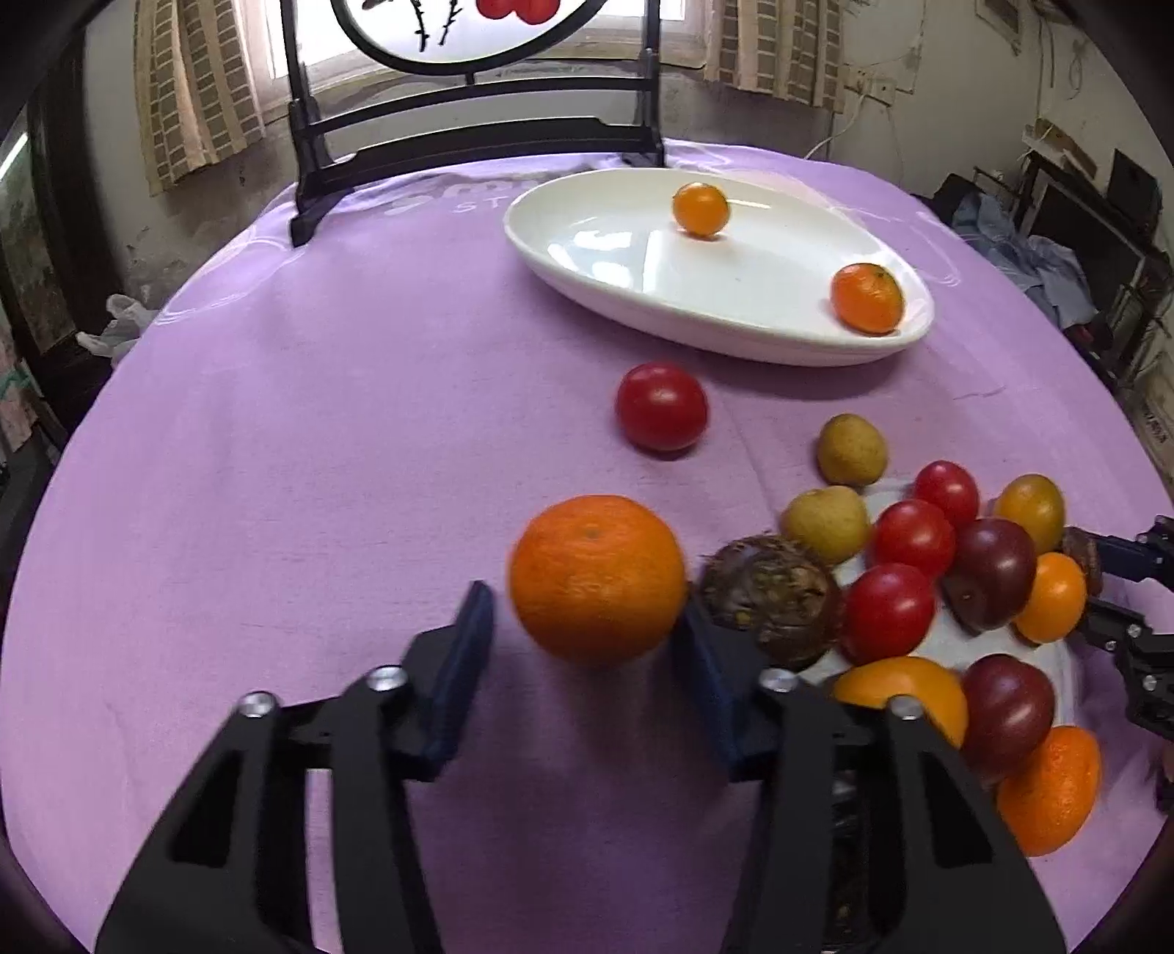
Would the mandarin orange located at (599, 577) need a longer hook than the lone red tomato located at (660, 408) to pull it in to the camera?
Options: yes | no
no
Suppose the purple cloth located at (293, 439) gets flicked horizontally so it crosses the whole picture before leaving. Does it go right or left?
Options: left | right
right
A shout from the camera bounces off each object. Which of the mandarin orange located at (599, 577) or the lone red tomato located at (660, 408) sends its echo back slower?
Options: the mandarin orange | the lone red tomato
the lone red tomato
